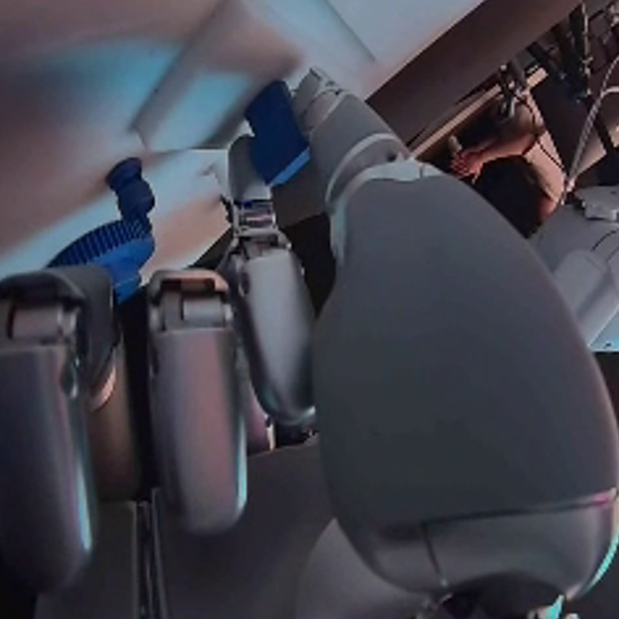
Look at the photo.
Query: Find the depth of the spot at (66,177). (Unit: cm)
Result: approx. 9.8cm
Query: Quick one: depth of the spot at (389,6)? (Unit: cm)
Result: approx. 11.6cm
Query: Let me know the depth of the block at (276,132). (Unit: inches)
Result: approx. 4.7in
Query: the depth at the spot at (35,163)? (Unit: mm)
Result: approx. 81mm
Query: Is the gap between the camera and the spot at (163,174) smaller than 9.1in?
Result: yep
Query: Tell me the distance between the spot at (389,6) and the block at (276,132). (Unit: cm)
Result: approx. 6.2cm
